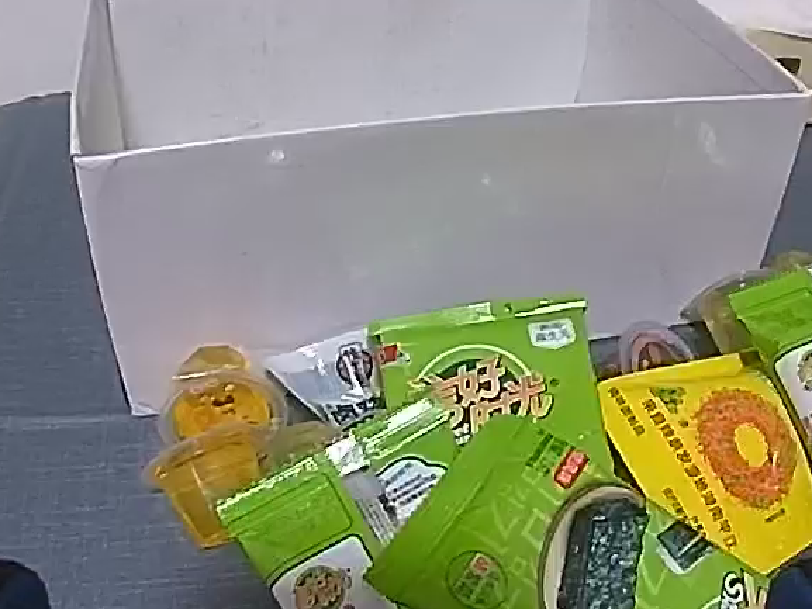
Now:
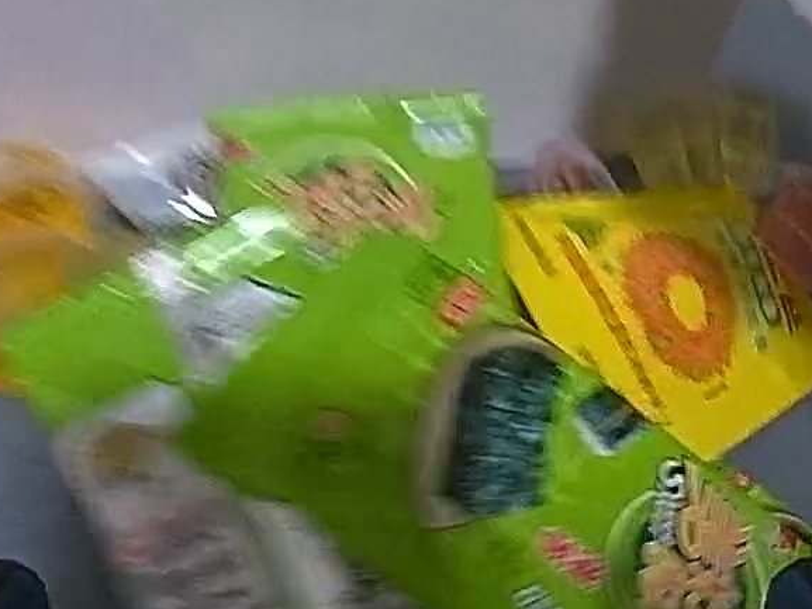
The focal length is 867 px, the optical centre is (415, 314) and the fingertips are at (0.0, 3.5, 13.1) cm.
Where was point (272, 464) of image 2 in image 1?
[432, 593]
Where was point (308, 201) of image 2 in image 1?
[448, 391]
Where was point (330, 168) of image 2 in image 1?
[465, 364]
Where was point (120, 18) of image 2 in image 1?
[289, 248]
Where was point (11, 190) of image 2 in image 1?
[210, 387]
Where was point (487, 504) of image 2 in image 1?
out of view
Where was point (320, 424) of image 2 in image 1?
[466, 562]
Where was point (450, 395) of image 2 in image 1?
[563, 536]
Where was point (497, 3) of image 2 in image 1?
[587, 212]
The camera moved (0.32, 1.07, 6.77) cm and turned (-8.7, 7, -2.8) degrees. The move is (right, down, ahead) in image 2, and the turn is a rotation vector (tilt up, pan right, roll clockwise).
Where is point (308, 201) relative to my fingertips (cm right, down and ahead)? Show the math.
In image 1: (448, 391)
Lens distortion: small
Corrected for the turn = (448, 391) rotated by (8.7, -7, 2.8) degrees = (341, 258)
Disparity in y = 258 - 201 = 57 px
Pixels from centre = 258 - 314 = -56 px
Depth = (focal length * move down - pixels from centre * move ahead) / disparity = (867 * 1.07 - (-56) * 6.77) / 57 = (927.69 - (-379.12)) / 57 = 1306.81 / 57 = 22.9 cm
Right of the camera = (x - centre x) * depth / focal length = (308 - 415) * 22.9 / 867 = -2.8 cm
Down from the camera = (y - centre y) * depth / focal length = (201 - 314) * 22.9 / 867 = -3.0 cm
Offset = (right, down, depth) - fingertips = (-2.8, -3.0, 22.9) - (0.0, 3.5, 13.1) = (-2.8, -6.5, 9.8) cm
Would the fingertips close on that exact spot? no
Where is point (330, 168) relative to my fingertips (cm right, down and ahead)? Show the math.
In image 1: (465, 364)
Lens distortion: small
Corrected for the turn = (465, 364) rotated by (8.7, -7, 2.8) degrees = (359, 232)
Disparity in y = 232 - 168 = 64 px
Pixels from centre = 232 - 314 = -82 px
Depth = (focal length * move down - pixels from centre * move ahead) / disparity = (867 * 1.07 - (-82) * 6.77) / 64 = (927.69 - (-555.14)) / 64 = 1482.83 / 64 = 23.2 cm
Right of the camera = (x - centre x) * depth / focal length = (330 - 415) * 23.2 / 867 = -2.3 cm
Down from the camera = (y - centre y) * depth / focal length = (168 - 314) * 23.2 / 867 = -3.9 cm
Offset = (right, down, depth) - fingertips = (-2.3, -3.9, 23.2) - (0.0, 3.5, 13.1) = (-2.3, -7.4, 10.1) cm
Would the fingertips close on that exact spot? no
